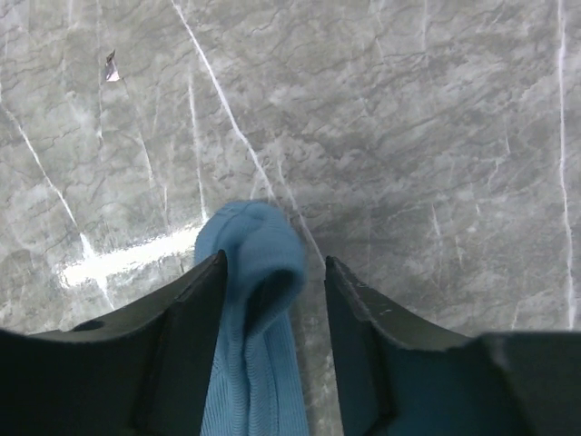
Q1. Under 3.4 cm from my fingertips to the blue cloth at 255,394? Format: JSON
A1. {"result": false}

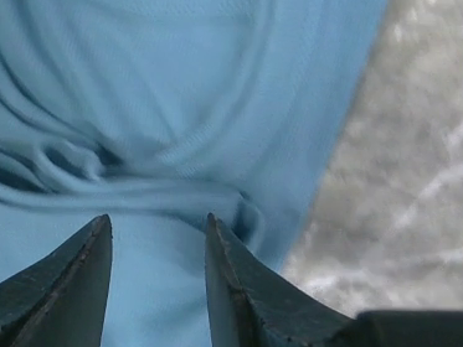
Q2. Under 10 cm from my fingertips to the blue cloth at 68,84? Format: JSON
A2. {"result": true}

